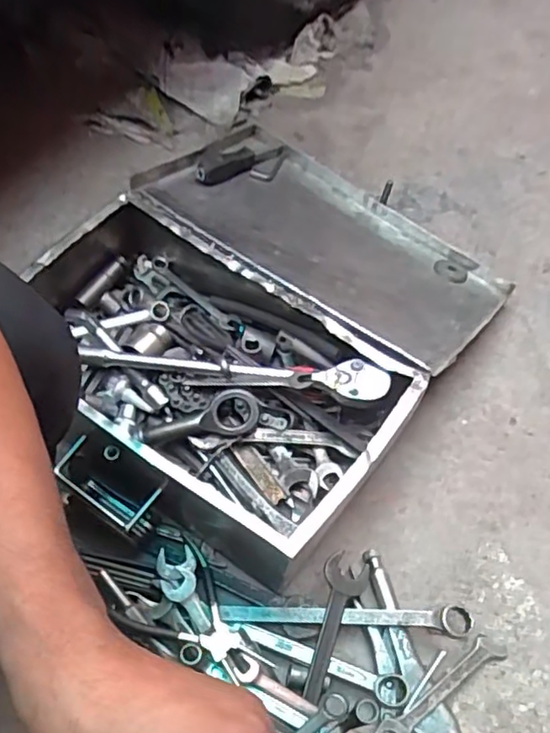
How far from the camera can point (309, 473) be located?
0.618 m

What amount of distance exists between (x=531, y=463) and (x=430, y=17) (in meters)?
0.851

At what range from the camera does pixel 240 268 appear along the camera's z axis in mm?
709

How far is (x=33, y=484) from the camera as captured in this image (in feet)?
0.815

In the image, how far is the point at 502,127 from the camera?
3.562 ft

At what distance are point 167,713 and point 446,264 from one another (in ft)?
2.419

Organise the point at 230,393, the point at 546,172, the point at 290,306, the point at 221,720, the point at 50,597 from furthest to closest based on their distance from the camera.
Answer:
the point at 546,172
the point at 290,306
the point at 230,393
the point at 50,597
the point at 221,720

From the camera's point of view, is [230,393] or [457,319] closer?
[230,393]

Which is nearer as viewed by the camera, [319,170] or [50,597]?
[50,597]

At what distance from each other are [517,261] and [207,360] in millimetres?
463

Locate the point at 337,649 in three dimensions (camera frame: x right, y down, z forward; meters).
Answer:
(0.063, 0.280, 0.563)

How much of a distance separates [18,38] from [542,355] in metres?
0.919

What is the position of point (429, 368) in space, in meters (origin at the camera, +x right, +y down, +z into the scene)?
(0.151, 0.012, 0.640)

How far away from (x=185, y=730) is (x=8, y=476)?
123 mm

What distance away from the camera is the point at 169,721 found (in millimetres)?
188

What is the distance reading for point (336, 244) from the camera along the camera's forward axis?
80.8 centimetres

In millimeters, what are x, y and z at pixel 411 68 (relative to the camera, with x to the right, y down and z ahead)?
(204, -423, 1115)

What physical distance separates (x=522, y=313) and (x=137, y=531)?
551 mm

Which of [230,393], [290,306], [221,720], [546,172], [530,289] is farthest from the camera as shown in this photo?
[546,172]

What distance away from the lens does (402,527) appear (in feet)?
2.113

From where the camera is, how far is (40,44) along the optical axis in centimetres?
110.2

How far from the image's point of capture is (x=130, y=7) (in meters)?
1.053
